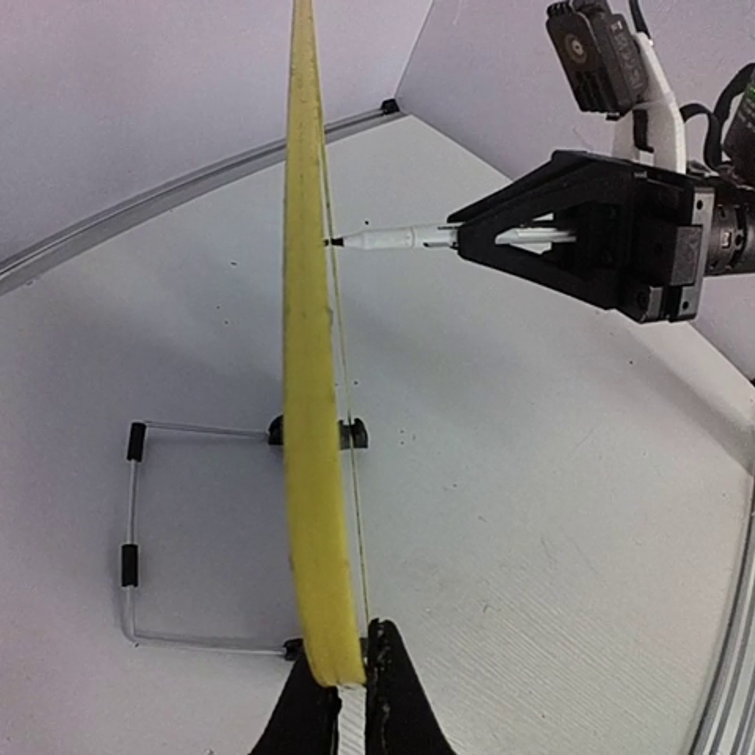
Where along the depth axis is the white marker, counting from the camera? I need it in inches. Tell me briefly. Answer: The white marker sits about 8.6 inches away.
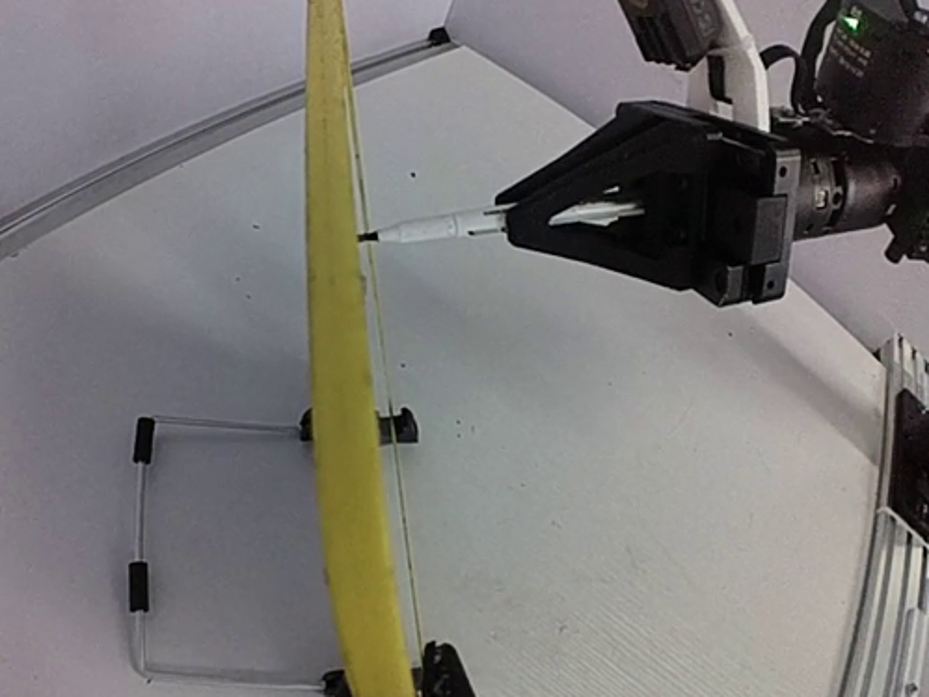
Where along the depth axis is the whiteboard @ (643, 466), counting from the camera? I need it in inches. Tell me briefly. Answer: The whiteboard sits about 17.8 inches away.
